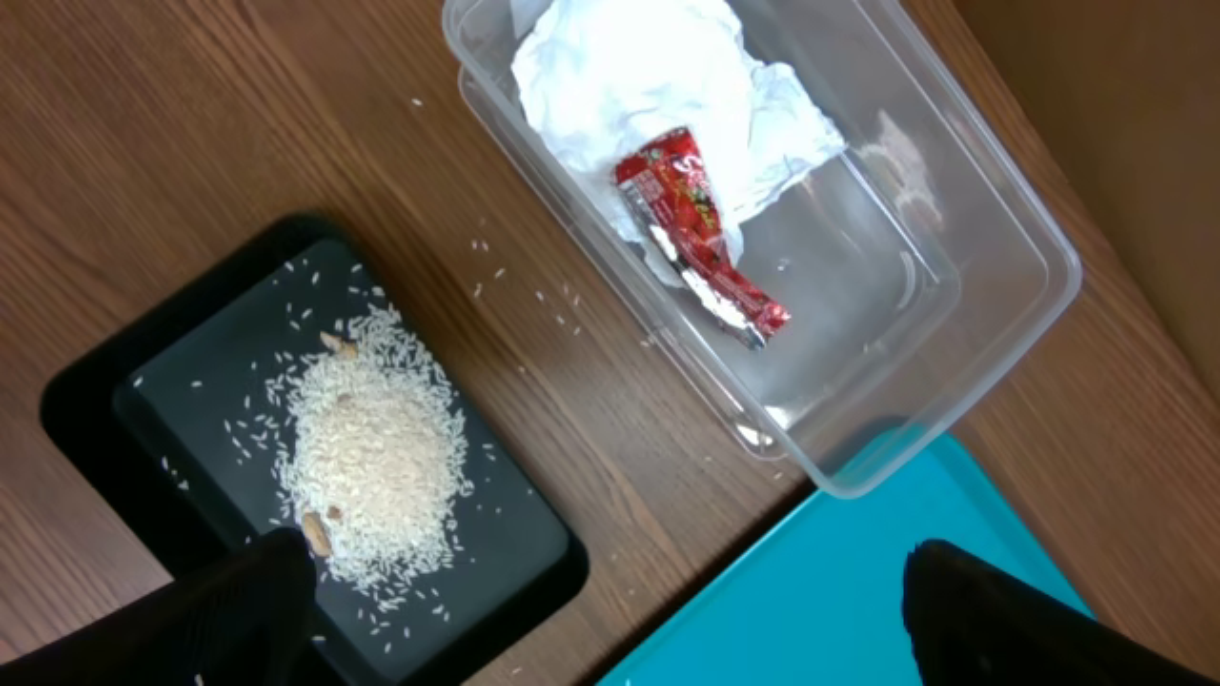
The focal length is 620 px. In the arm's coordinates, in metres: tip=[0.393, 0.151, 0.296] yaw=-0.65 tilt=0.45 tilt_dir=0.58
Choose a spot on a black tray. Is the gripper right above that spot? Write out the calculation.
Black tray: pixel (142, 437)
Going straight down, the gripper lands at: (537, 384)
Error right in the image ≈ -0.232 m
Error up in the image ≈ -0.030 m
Image right, in the arm's axes = (cos(yaw), sin(yaw)) = (cos(-0.65), sin(-0.65)) = (0.796, -0.605)
Image up, in the arm's axes = (-sin(yaw), cos(yaw)) = (0.605, 0.796)
Move = error right · image right + error up · image up = -0.232 · (0.796, -0.605) + (-0.030) · (0.605, 0.796) = (-0.203, 0.116) m
New position = tip + move = (0.393, 0.151) + (-0.203, 0.116) = (0.190, 0.267) m
Length of the move = √((-0.203)² + 0.116²) = 0.234 m
Lined up (within 0.02 m)? 0.234 ≥ 0.02, so no
